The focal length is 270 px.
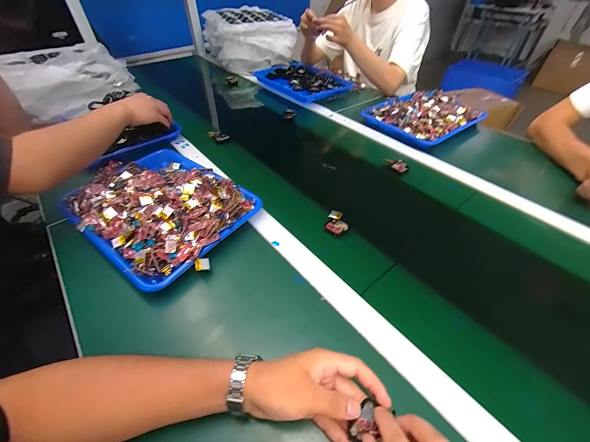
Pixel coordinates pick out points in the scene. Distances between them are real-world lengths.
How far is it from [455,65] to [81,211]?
2.675 meters

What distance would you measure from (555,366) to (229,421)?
1197mm

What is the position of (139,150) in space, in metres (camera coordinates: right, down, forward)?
(-0.371, -0.169, 0.634)

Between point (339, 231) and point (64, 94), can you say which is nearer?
point (339, 231)

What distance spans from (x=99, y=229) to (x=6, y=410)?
0.900 ft

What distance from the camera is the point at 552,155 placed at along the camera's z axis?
63.3 centimetres

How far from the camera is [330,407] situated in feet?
0.827

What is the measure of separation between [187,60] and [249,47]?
0.982 feet

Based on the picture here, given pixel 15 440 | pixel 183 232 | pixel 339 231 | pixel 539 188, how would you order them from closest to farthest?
pixel 15 440 → pixel 183 232 → pixel 339 231 → pixel 539 188

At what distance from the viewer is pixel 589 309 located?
882 mm

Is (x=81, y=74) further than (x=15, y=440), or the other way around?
(x=81, y=74)

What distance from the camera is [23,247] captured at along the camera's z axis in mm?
544

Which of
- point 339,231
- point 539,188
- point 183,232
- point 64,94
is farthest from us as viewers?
point 64,94

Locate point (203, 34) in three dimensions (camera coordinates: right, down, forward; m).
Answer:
(-0.391, -0.796, 1.138)

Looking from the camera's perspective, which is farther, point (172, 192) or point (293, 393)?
point (172, 192)

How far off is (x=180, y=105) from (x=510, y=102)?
2.086 meters

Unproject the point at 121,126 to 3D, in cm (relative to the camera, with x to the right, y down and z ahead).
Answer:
(-37.3, -20.3, 57.3)

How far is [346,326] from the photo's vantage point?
368 mm

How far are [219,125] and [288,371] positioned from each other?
4.709ft

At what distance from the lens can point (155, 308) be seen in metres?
0.401

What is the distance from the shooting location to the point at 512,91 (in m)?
2.026

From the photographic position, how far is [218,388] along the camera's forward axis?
26.4 cm

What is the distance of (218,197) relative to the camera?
0.495 m
